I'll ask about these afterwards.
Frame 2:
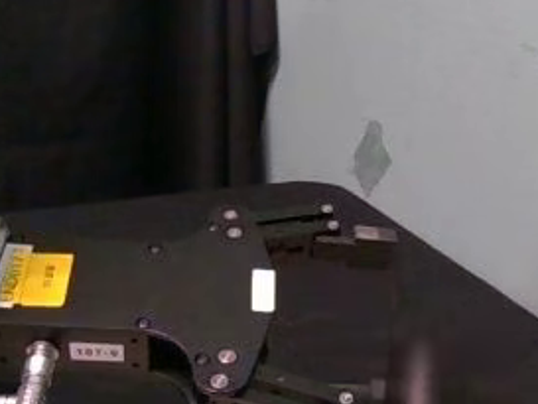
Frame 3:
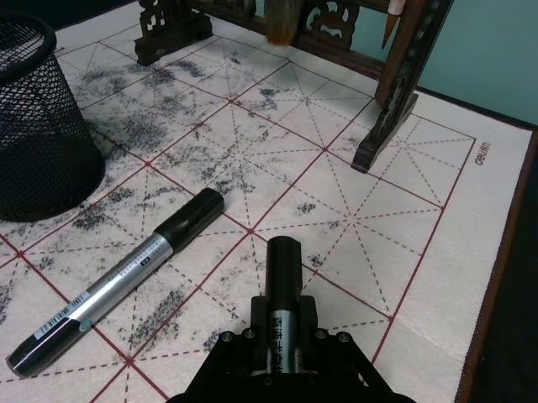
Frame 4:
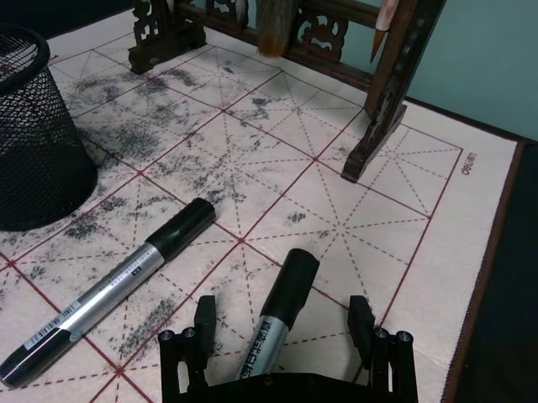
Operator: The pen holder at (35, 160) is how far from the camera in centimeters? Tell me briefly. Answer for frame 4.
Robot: The depth of the pen holder at (35, 160) is 19.3 centimetres.
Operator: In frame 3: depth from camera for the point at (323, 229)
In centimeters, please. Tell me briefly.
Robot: The point at (323, 229) sits 22.3 centimetres from the camera.
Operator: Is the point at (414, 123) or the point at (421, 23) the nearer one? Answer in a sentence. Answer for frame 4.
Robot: Between the point at (414, 123) and the point at (421, 23), the one more in the foreground is the point at (421, 23).
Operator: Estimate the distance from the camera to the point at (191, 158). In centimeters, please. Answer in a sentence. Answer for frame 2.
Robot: The range from the camera to the point at (191, 158) is 91.1 centimetres.
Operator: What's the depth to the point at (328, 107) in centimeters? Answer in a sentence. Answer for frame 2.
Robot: The point at (328, 107) lies at roughly 81.0 centimetres from the camera.
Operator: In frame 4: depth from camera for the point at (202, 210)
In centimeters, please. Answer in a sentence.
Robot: From the lens, the point at (202, 210) is about 21.7 centimetres away.
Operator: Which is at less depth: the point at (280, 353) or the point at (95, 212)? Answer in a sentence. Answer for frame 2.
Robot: Of the point at (280, 353) and the point at (95, 212), the camera is closer to the point at (280, 353).
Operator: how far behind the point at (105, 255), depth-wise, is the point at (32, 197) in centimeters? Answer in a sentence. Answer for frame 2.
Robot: Behind the point at (105, 255), at a greater camera distance, sits the point at (32, 197), by 62.4 centimetres.
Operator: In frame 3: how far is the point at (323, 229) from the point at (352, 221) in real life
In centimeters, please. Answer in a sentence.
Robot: Measured in 3D, the distance from the point at (352, 221) to the point at (323, 229) is 2.2 centimetres.
